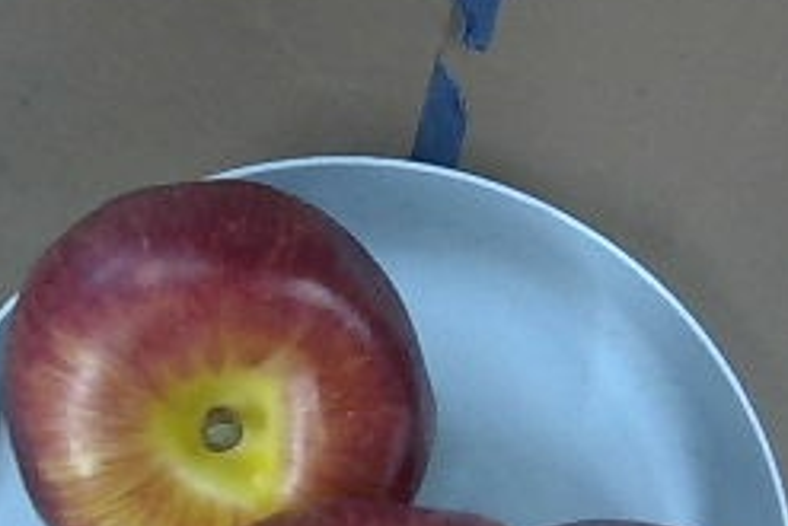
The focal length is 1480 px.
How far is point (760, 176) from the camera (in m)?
0.312
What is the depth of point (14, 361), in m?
0.251
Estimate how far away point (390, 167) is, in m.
0.290
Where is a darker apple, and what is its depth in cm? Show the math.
Location: (218, 371)
Edges: (21, 463), (389, 286)
Apparent size = √((389 - 21)² + (463 - 286)²) = 408 px
Actual size ≈ 6.9 cm
Depth = focal length · actual size / apparent size = 1480 · 6.9 / 408 = 25.0 cm
